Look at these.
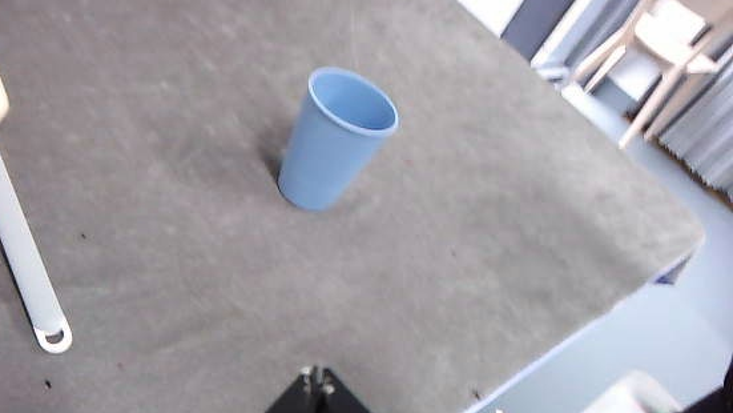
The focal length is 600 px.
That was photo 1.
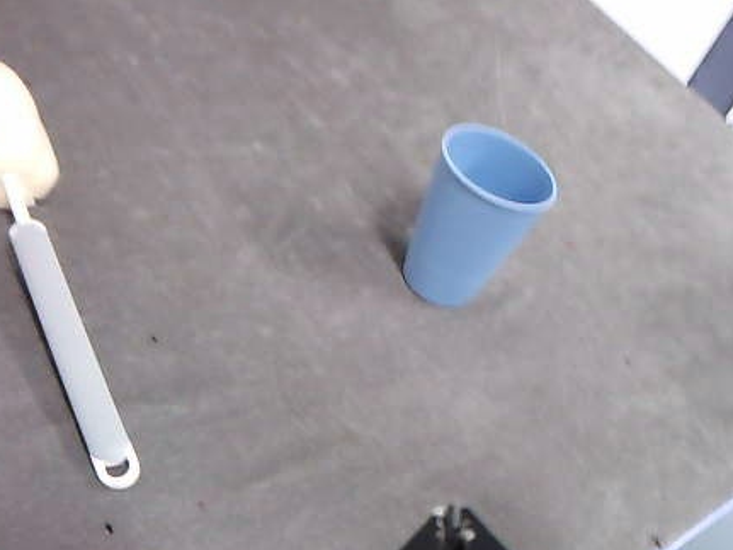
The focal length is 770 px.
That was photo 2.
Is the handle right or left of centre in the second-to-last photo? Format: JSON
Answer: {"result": "left"}
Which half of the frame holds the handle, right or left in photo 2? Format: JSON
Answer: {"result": "left"}
